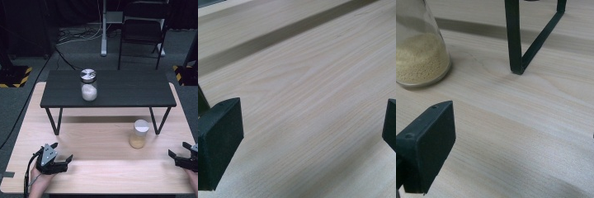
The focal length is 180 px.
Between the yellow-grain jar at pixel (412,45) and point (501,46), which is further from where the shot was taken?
point (501,46)

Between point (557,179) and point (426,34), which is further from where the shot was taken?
point (426,34)

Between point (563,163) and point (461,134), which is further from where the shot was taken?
point (461,134)

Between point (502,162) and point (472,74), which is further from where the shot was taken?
point (472,74)

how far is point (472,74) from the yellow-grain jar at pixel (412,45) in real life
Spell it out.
five centimetres

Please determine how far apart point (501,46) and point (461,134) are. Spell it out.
eleven centimetres

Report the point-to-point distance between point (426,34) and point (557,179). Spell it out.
thirteen centimetres

